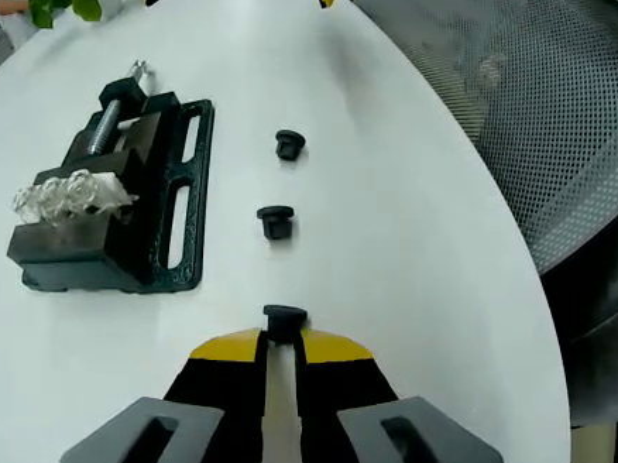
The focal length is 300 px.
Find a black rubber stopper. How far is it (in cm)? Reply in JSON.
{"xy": [287, 319], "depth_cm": 12.2}
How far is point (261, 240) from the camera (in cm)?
15.6
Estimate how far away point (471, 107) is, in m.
0.198
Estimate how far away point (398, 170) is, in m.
0.175
